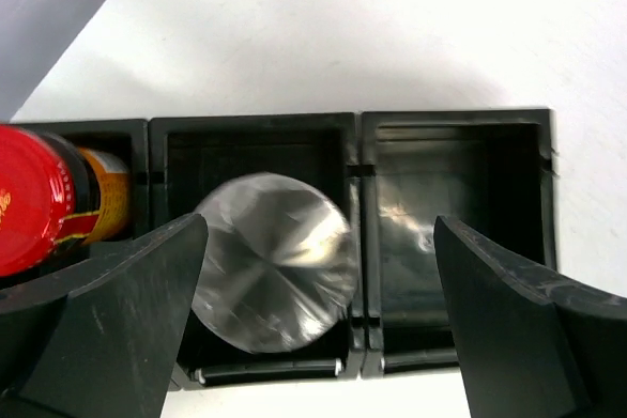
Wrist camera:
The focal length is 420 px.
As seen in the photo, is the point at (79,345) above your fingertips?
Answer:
no
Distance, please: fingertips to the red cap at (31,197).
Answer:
12.6 centimeters
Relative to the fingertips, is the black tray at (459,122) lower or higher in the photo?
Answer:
higher
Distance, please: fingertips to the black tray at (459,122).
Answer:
13.7 centimeters
